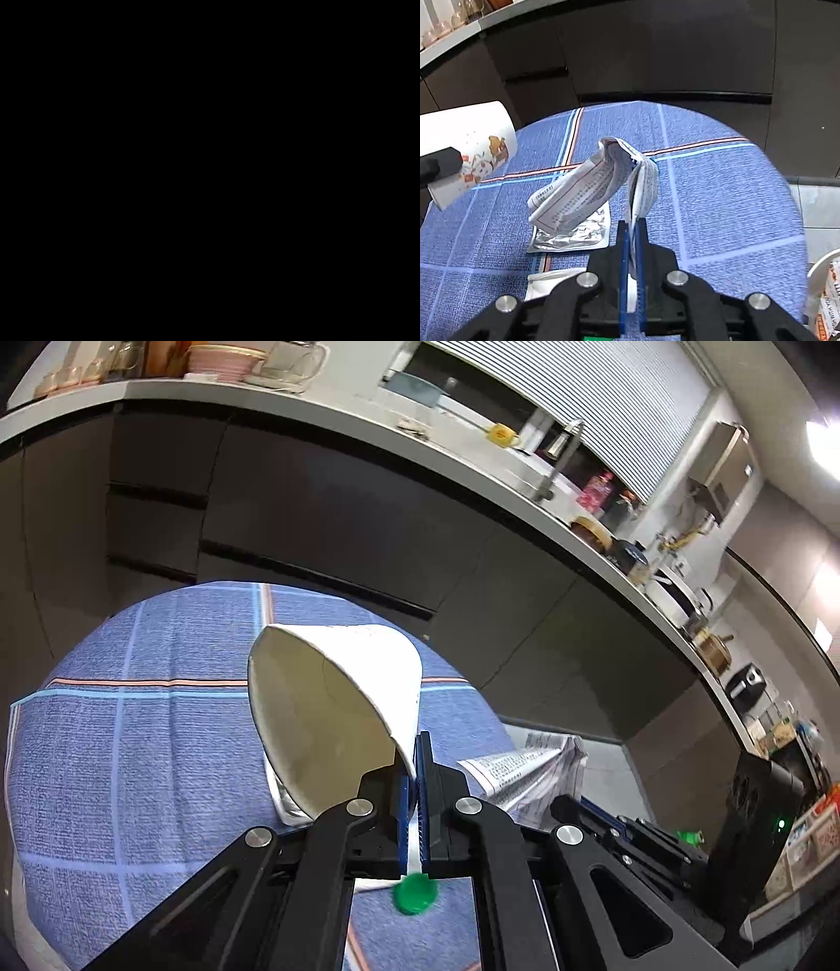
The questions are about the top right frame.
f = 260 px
[request] Let me know the depth of the point at <758, 178>. (in inches) Roughly is fine. Just the number.
[reply] 11
[request] Please verify whether the lens is less than 7 in from the crumpled printed paper at <589, 189>.
[reply] yes
[request] the depth at the point at <492, 291>? (in inches) Roughly is fine. Just the number.
[reply] 10
[request] Let me know the depth of the point at <626, 118>. (in inches) Roughly is fine. Just the number.
[reply] 17
[request] How far is the point at <441, 138> from where the picture was taken? (in inches) Roughly is fine. Just the number.
[reply] 6
[request] Say how far the point at <750, 49> is from the crumpled printed paper at <589, 189>. (in inches) Roughly is fine. Just the number.
[reply] 27
[request] Which of the point at <580, 167> and the point at <750, 49> is at the greater distance from the camera?
[reply] point at <750, 49>
